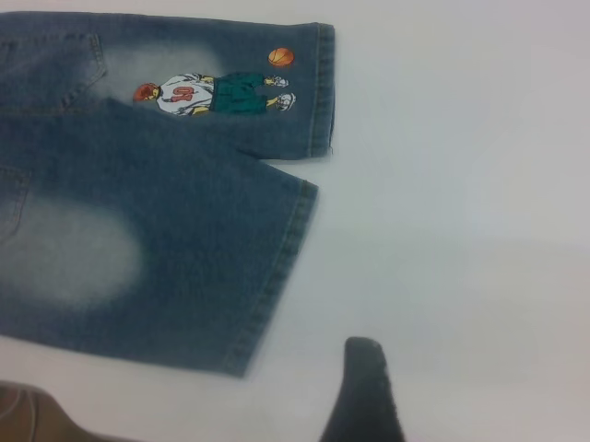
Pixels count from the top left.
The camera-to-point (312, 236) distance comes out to 0.471 meters.
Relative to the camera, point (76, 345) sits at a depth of 0.436 meters.
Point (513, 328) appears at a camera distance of 0.414 meters.
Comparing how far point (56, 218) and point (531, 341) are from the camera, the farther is point (56, 218).
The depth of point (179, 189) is 0.512 meters.
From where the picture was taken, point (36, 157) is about 0.542 meters away.
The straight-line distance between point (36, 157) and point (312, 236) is 0.281 meters.
